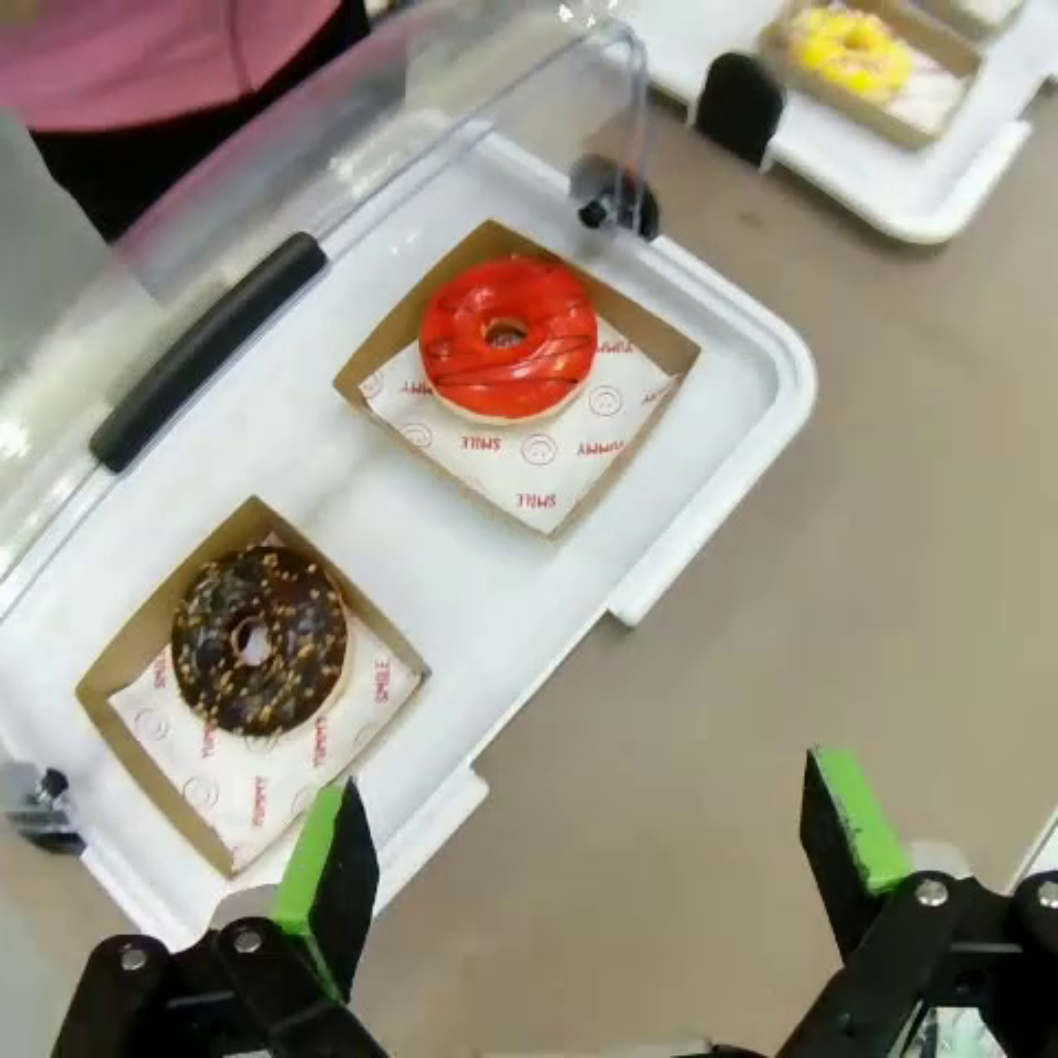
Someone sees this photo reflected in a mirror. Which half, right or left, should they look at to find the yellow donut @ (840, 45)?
Left.
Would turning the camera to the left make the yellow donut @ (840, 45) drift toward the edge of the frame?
Yes.
